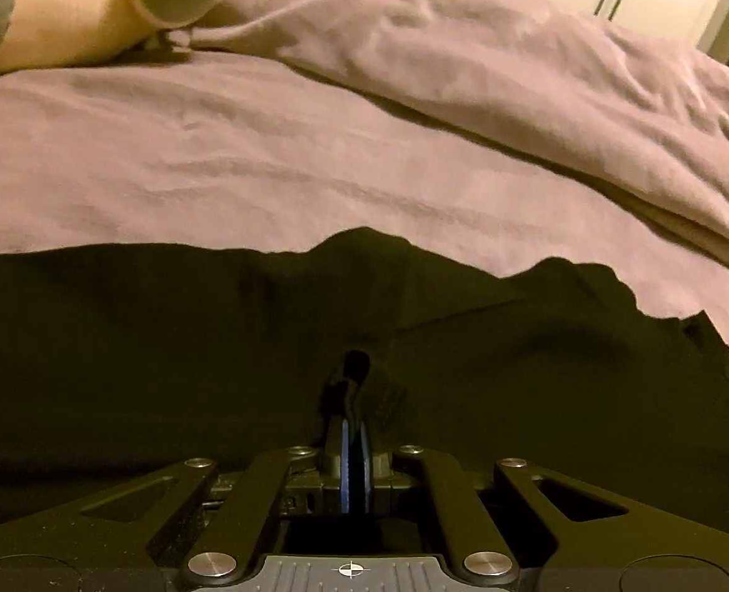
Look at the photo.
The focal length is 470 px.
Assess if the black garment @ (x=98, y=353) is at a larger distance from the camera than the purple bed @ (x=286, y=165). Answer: No.
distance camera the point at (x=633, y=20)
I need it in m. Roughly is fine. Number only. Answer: 1.47
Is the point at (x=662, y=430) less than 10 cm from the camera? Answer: No.
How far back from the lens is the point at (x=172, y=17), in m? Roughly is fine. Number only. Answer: 0.34
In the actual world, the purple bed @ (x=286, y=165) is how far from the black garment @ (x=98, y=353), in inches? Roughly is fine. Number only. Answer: 6
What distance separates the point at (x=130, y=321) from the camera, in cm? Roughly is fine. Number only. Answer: 17
